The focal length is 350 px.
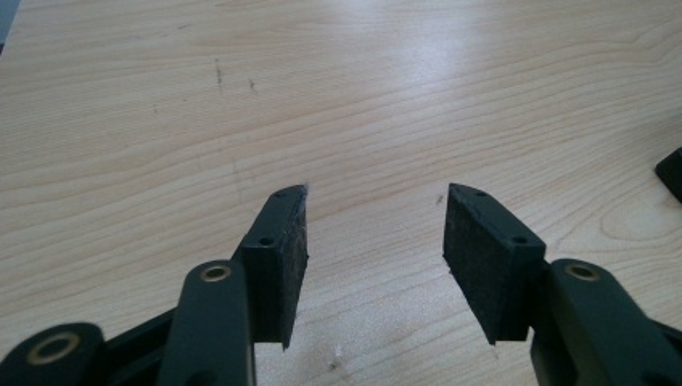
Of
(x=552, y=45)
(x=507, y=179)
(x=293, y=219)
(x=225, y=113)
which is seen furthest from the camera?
(x=552, y=45)

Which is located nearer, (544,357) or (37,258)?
(544,357)

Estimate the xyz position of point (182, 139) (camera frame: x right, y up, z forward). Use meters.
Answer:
(-0.096, 0.032, 0.209)

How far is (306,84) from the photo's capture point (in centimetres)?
23.8

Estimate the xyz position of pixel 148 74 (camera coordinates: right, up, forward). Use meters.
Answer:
(-0.136, 0.084, 0.245)

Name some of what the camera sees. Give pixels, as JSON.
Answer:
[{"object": "stapler", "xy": [673, 172]}]

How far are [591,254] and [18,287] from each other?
26.5cm

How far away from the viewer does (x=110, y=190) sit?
18.7 cm

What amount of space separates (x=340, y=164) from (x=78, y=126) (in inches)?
6.54

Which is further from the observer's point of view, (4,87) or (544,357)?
(4,87)

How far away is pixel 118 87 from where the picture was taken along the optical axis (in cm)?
23.7

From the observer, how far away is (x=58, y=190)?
0.187 meters

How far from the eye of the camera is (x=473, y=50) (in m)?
0.261

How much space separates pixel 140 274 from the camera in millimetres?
160

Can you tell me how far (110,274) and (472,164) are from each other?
19.2cm

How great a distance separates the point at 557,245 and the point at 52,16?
405 millimetres

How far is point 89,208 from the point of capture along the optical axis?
0.181m

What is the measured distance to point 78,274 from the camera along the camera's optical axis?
0.524 ft
